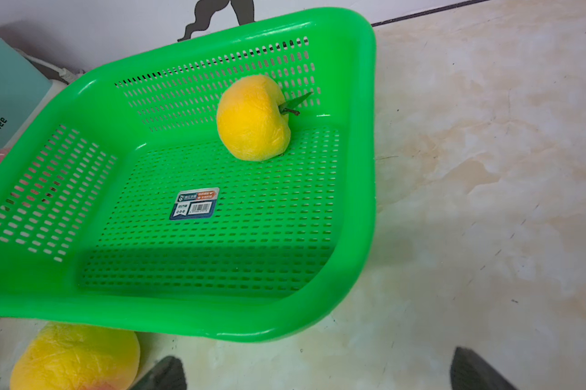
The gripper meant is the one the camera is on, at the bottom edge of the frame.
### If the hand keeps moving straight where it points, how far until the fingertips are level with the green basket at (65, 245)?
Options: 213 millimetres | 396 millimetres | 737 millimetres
213 millimetres

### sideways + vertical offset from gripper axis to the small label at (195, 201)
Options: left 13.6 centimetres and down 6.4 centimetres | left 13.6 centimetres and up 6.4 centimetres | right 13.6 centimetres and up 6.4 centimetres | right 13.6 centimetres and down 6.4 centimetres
left 13.6 centimetres and down 6.4 centimetres

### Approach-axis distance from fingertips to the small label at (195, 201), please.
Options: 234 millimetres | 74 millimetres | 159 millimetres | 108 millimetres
234 millimetres

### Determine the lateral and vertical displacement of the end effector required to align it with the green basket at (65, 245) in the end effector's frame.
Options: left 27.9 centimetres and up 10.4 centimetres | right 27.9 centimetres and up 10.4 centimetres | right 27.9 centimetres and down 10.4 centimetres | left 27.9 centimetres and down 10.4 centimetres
left 27.9 centimetres and down 10.4 centimetres

